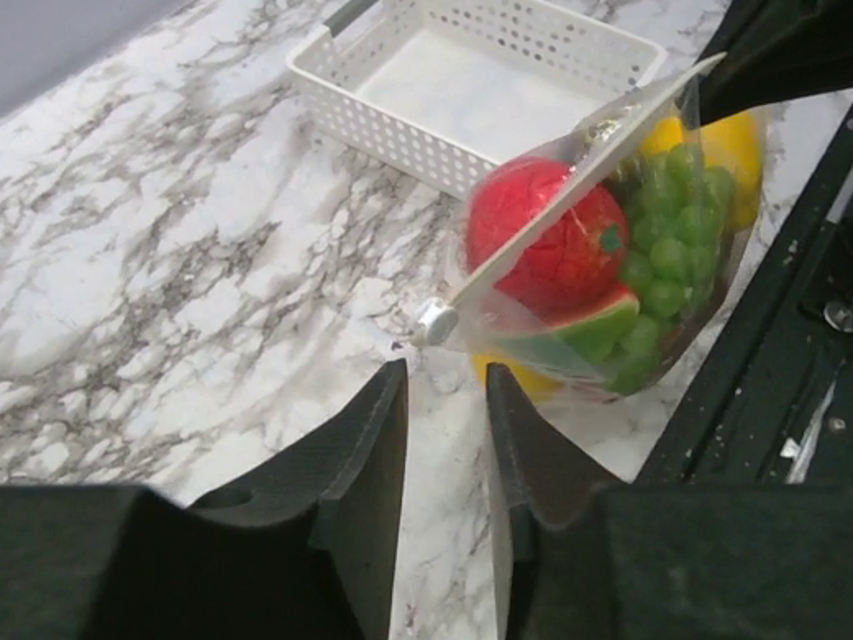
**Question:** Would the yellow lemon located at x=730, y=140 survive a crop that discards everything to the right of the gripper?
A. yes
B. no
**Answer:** B. no

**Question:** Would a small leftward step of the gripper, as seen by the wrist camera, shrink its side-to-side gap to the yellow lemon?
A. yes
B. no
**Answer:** B. no

